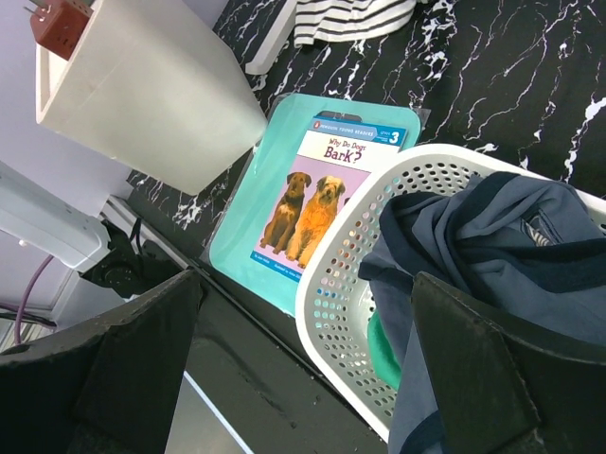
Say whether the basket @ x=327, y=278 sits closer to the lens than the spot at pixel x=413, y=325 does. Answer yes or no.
No
